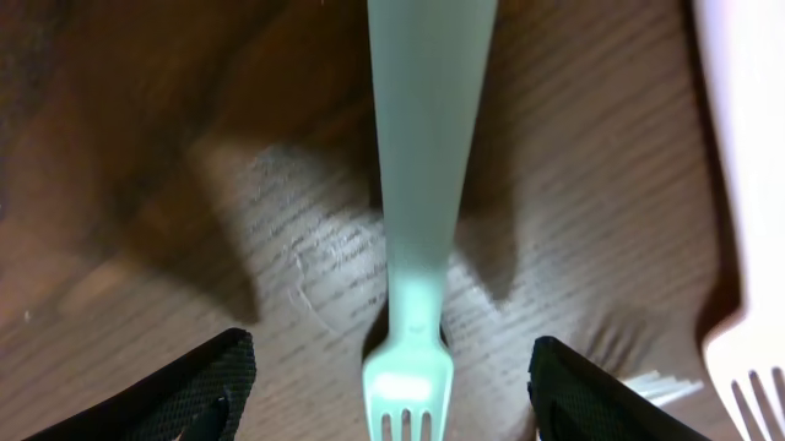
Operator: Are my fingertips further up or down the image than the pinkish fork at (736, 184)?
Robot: down
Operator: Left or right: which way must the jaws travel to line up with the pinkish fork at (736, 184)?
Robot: right
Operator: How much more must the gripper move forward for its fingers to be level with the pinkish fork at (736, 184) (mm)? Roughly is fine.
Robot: ~15 millimetres
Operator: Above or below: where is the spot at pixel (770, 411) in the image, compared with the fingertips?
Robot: below
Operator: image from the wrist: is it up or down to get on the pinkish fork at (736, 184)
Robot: up
